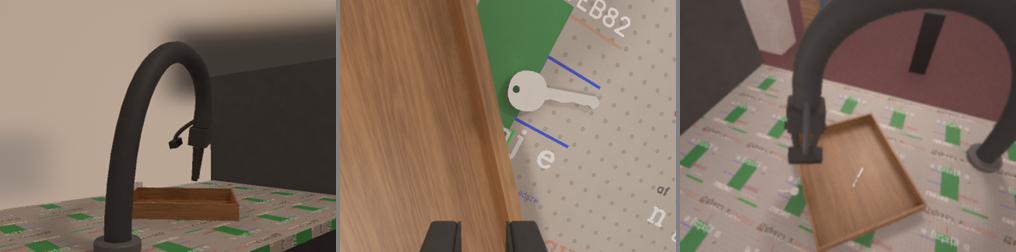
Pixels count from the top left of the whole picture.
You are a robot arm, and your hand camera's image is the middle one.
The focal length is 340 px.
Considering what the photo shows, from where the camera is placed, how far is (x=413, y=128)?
16.7 cm

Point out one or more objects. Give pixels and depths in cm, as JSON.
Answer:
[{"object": "key", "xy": [539, 92], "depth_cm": 18.2}]

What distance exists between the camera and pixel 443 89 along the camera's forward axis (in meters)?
0.168

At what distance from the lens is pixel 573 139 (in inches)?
7.64

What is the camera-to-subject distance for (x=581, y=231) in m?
0.204

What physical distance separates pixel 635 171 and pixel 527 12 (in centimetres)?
11.3

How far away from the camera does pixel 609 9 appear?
0.189 meters

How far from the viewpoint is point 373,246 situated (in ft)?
0.556

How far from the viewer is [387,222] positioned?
0.170 m

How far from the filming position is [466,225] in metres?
0.181

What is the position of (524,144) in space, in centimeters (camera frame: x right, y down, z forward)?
(0.9, 1.0, 18.7)

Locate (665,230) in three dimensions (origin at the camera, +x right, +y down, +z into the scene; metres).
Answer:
(0.099, 0.066, 0.220)
